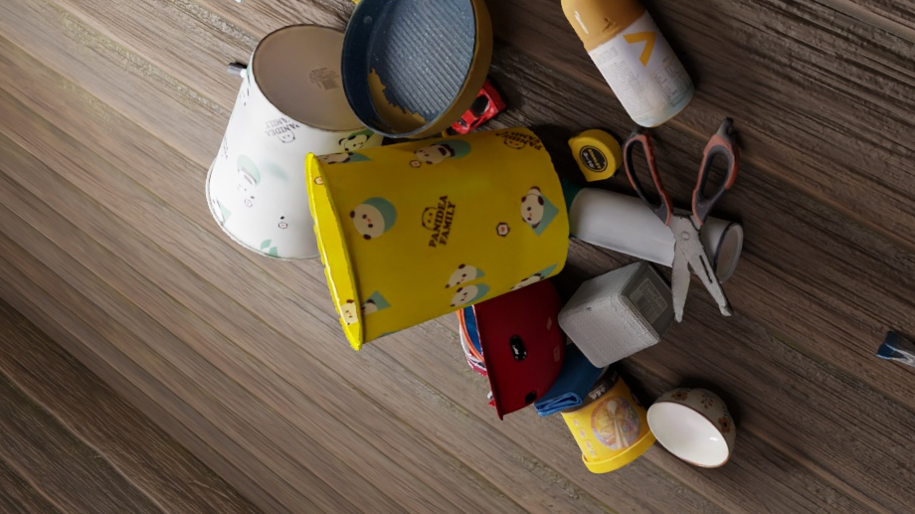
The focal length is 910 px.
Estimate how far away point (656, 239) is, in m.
1.00
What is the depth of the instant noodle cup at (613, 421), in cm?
126.4
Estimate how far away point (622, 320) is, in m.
1.08
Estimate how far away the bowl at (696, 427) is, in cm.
117.7
